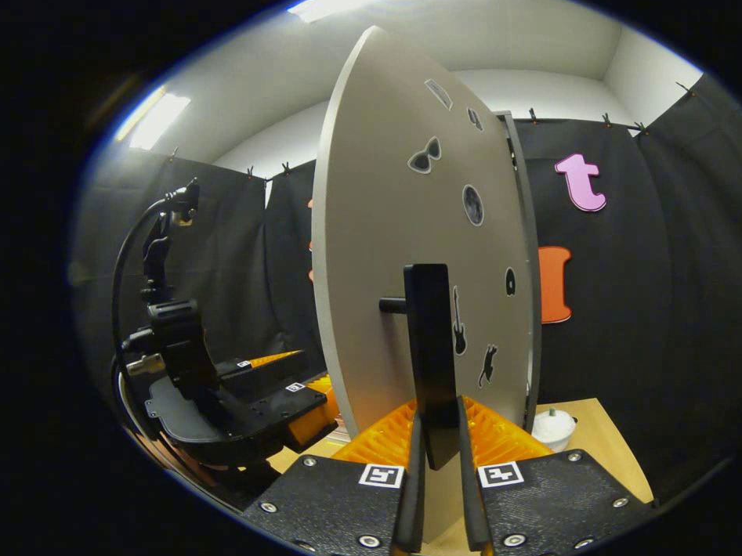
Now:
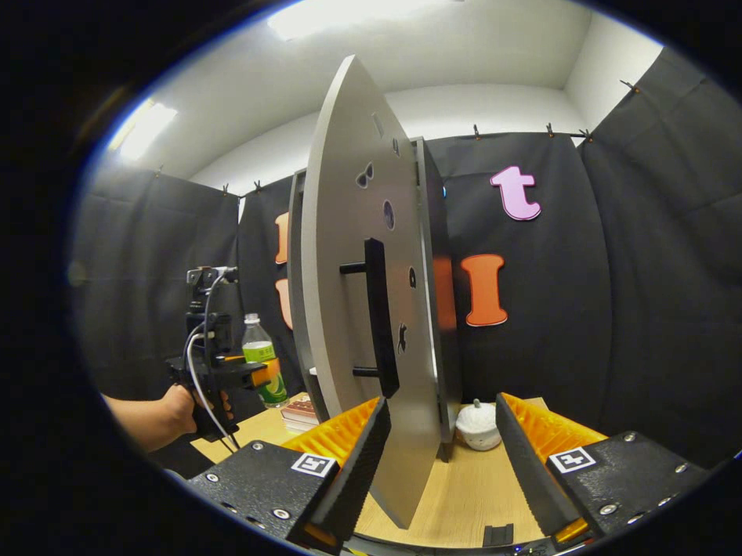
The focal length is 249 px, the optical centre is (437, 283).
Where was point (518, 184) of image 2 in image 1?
[583, 173]
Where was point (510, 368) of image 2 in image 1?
[571, 369]
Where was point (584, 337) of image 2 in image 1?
[643, 338]
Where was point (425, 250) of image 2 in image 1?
[528, 244]
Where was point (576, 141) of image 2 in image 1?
[632, 133]
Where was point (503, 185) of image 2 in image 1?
[568, 172]
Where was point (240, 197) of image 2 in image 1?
[267, 180]
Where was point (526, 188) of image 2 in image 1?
[591, 178]
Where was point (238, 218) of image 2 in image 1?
[265, 202]
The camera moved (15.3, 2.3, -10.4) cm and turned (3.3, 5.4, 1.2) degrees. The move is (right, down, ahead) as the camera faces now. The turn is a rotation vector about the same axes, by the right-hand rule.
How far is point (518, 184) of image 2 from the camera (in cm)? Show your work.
Match in image 1: (583, 173)
Lens distortion: too large to triangulate
Depth ≈ 100.5 cm
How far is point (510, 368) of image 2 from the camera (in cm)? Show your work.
Match in image 1: (571, 369)
Lens distortion: too large to triangulate
Depth ≈ 99.0 cm
